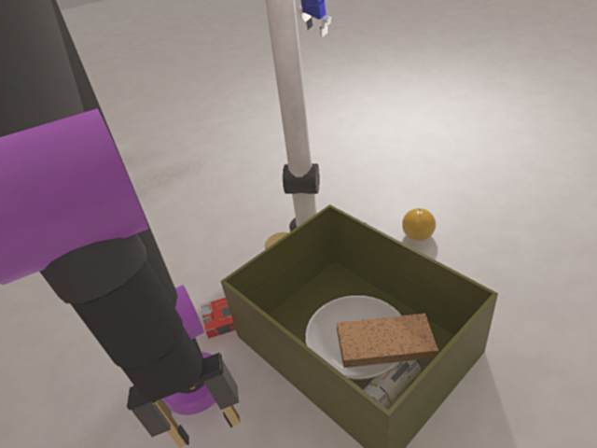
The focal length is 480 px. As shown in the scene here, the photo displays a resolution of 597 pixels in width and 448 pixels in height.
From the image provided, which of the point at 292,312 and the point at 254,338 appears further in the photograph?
the point at 292,312

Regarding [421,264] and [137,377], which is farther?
[421,264]

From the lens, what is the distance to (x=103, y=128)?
318 mm

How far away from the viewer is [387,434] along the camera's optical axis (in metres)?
0.71

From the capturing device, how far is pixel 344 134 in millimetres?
1619

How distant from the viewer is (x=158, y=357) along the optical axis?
387 millimetres

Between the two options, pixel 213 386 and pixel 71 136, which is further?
pixel 213 386

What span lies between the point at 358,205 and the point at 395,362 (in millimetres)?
558

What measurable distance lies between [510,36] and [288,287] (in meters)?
1.72

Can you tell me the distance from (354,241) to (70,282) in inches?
30.24

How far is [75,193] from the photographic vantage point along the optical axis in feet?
1.00

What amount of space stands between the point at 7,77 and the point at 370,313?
760mm

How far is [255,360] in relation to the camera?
3.203 ft

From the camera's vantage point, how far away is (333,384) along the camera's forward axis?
2.521 feet

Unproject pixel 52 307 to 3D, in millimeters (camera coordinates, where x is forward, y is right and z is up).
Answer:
(1155, -574, -196)

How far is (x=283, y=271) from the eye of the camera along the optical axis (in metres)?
1.03

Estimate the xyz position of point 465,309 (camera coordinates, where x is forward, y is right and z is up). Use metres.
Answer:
(0.896, 0.314, -0.160)
